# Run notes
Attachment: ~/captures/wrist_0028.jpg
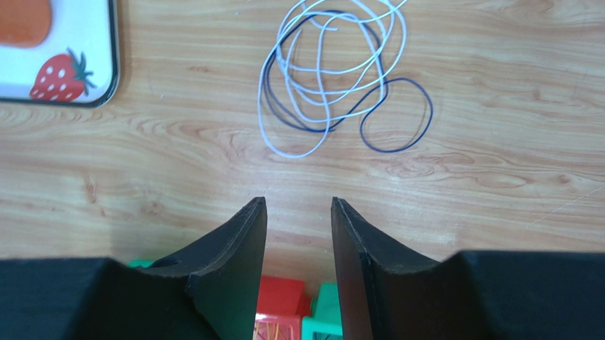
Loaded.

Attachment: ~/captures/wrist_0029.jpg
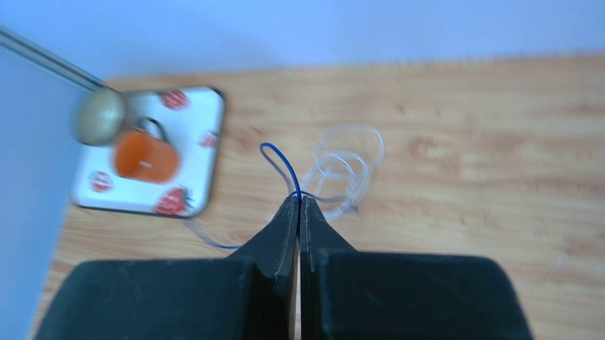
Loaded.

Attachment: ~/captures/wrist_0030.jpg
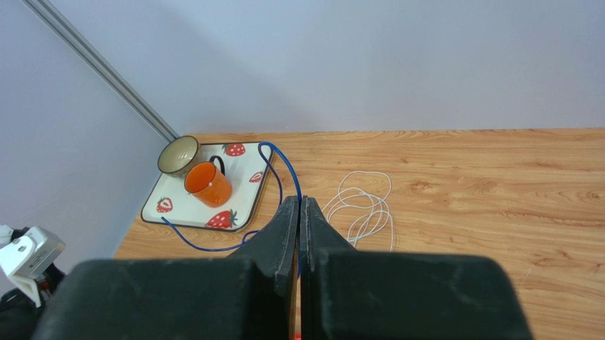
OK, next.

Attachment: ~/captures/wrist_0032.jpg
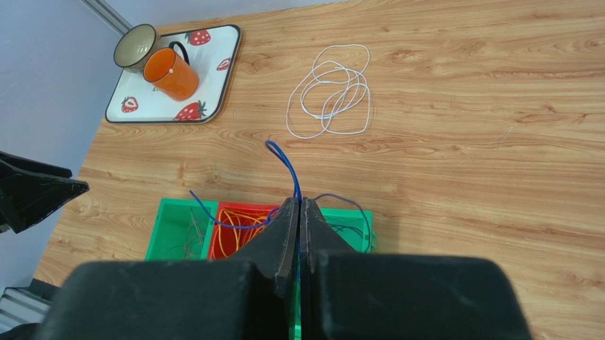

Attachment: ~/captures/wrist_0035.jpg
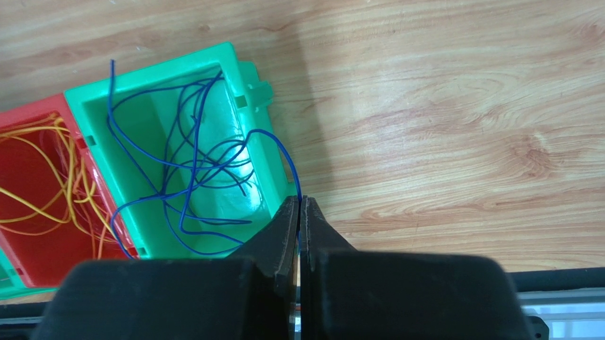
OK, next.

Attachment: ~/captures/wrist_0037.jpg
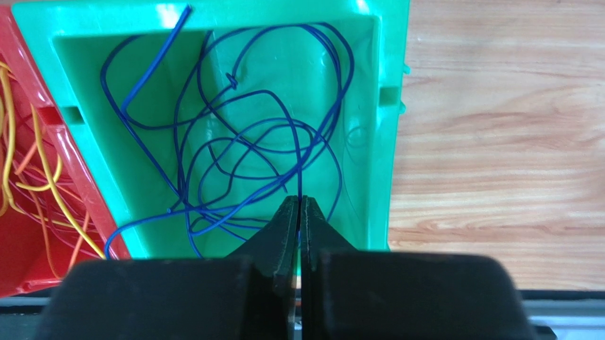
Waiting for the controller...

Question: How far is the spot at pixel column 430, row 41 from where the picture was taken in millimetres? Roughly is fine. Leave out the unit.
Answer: 169

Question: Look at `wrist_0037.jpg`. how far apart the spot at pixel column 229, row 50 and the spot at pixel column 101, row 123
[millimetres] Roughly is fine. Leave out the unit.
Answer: 83

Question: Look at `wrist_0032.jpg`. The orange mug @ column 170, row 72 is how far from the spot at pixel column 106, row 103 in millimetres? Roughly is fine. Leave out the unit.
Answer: 350

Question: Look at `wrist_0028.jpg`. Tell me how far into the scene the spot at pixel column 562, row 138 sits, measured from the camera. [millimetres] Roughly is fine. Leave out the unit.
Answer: 276

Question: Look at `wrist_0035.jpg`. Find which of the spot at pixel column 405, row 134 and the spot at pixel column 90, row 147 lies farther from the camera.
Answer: spot at pixel column 405, row 134

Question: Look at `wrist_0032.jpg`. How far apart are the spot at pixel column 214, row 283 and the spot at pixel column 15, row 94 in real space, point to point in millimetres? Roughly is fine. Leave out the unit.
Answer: 906

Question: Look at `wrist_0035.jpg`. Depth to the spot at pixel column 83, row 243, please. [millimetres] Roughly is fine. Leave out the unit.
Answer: 309

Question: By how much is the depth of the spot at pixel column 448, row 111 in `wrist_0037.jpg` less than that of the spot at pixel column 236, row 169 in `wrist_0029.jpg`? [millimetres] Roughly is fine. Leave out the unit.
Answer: 379

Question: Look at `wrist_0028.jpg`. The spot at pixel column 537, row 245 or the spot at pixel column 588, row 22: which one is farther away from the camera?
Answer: spot at pixel column 537, row 245

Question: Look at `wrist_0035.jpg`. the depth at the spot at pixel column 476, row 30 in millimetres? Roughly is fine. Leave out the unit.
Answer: 226

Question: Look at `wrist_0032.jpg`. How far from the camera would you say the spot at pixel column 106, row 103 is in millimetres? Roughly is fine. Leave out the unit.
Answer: 850

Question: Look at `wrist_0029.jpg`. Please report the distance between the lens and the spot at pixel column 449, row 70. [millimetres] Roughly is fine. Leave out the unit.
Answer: 490

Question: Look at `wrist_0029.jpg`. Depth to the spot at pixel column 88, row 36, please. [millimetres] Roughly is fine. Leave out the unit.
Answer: 575

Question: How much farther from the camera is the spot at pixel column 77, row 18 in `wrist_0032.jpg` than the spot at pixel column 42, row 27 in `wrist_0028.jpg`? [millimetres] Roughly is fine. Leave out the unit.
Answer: 432

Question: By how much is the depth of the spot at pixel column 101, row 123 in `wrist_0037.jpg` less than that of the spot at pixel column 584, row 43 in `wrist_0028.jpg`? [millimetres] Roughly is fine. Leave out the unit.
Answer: 146

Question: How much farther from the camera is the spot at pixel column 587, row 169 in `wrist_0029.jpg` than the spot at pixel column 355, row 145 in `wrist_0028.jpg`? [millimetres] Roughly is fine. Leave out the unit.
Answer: 90

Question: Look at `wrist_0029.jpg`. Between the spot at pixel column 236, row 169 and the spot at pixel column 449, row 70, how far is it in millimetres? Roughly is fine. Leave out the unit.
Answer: 402

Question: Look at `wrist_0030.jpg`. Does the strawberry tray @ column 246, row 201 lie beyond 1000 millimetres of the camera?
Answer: No.

